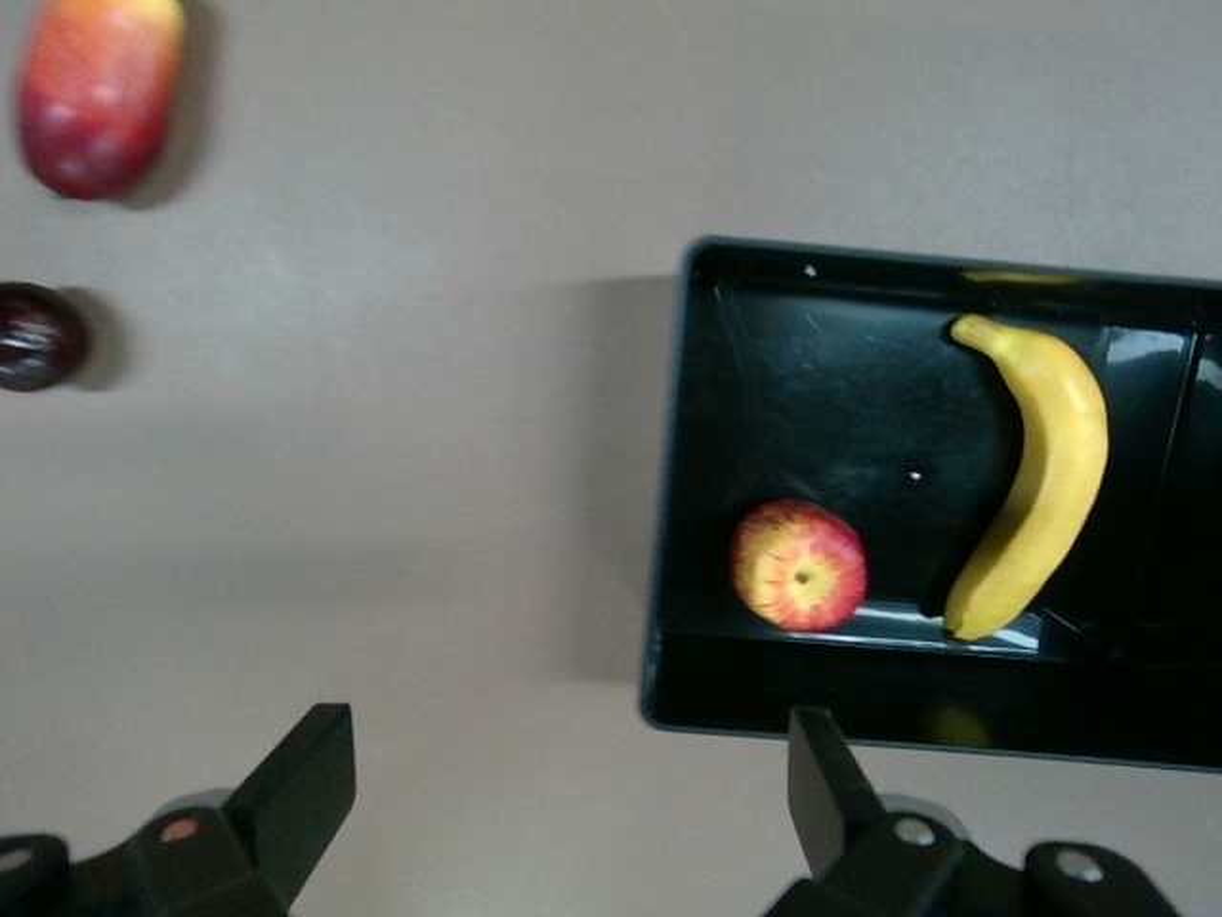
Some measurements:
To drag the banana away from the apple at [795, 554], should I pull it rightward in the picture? Yes
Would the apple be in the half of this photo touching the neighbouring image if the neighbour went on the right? Yes
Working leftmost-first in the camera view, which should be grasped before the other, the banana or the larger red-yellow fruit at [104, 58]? The larger red-yellow fruit
